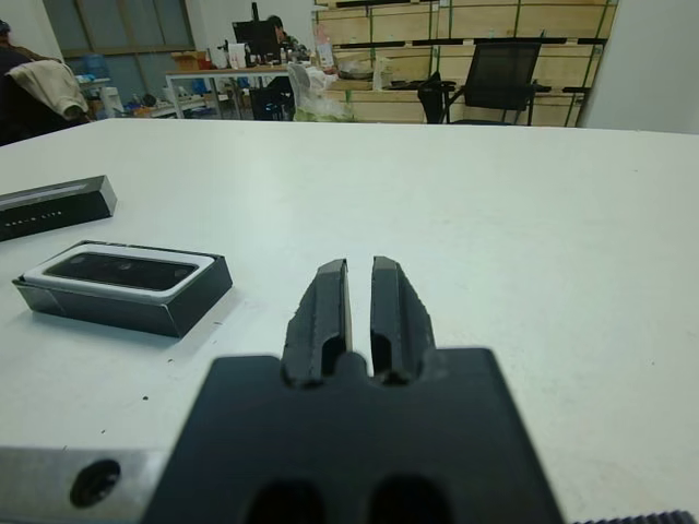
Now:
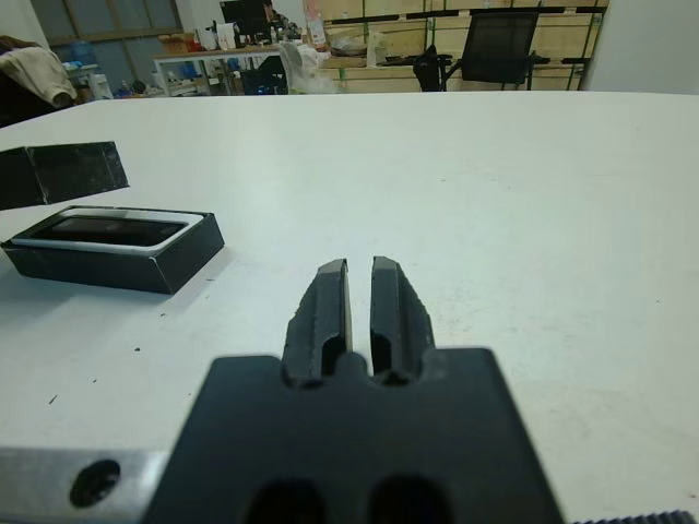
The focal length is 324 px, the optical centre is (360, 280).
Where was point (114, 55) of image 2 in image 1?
[126, 68]
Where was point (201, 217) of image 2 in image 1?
[212, 260]
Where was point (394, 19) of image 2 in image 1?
[400, 45]
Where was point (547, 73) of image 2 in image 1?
[548, 101]
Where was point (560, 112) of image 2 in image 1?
[561, 151]
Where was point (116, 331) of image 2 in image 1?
[124, 376]
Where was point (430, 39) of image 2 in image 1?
[435, 66]
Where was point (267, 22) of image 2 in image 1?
[277, 43]
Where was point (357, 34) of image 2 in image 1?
[364, 58]
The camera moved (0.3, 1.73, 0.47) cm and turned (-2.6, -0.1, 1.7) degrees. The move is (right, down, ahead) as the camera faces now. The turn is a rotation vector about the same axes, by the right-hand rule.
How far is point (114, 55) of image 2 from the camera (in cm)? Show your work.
In image 1: (126, 68)
Lens distortion: too large to triangulate
Estimated depth ≈ 353.3 cm
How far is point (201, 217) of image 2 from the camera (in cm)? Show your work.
In image 1: (212, 260)
Lens distortion: small
Without the rotation = (212, 260) rotated by (2.6, 0.1, -1.7) degrees = (211, 250)
Disparity in y = 250 − 217 = 33 px
Pixels from centre = 250 − 280 = -30 px
Depth = (focal length × move down − pixels from centre × move ahead) / disparity = (324 × 1.73 − (-30) × 0.47) / 33 = (560.52 − (-14.1)) / 33 = 574.62 / 33 = 17.4 cm
